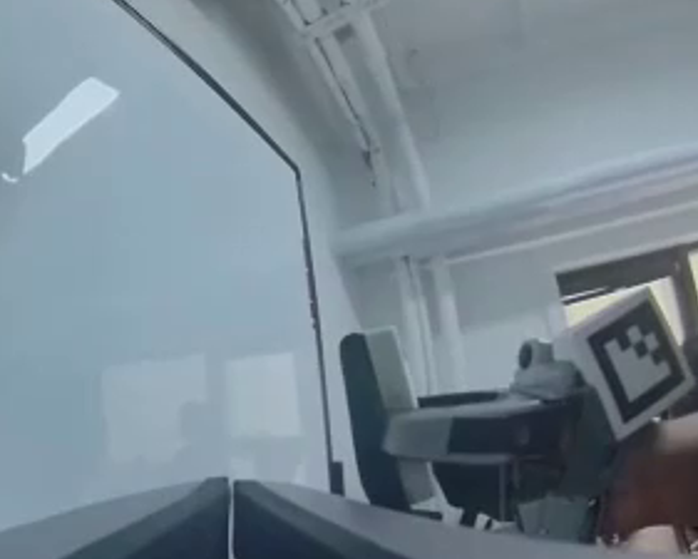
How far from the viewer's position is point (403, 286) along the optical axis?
2216mm

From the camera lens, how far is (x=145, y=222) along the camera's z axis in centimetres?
31.1

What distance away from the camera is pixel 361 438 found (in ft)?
0.741

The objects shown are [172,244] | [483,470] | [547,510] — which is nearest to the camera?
[547,510]

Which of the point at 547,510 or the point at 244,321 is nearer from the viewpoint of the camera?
the point at 547,510

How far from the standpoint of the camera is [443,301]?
84.89 inches

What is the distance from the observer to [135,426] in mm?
250

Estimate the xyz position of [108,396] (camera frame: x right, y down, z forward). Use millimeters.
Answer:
(-175, 89, 231)

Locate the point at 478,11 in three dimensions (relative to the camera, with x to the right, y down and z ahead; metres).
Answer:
(0.910, -1.683, 2.194)

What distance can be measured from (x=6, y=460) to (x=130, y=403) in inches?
4.33

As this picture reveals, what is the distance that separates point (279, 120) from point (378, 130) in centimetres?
83.3

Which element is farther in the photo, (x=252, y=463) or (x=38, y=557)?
(x=252, y=463)

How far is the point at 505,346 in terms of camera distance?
7.162ft

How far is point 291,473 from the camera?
489 millimetres

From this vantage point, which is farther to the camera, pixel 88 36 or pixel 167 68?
pixel 167 68

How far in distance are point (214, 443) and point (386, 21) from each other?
2.579 meters

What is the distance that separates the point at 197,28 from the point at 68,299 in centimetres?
135.9

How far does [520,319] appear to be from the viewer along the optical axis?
2205 mm

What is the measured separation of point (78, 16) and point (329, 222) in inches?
73.72

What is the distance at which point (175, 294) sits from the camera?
0.333m

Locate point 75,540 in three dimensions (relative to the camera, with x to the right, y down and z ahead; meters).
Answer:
(-0.051, 0.053, 0.051)

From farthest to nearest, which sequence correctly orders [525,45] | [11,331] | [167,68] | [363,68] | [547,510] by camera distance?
1. [525,45]
2. [363,68]
3. [167,68]
4. [547,510]
5. [11,331]

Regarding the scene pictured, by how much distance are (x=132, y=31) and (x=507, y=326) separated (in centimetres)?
226.1
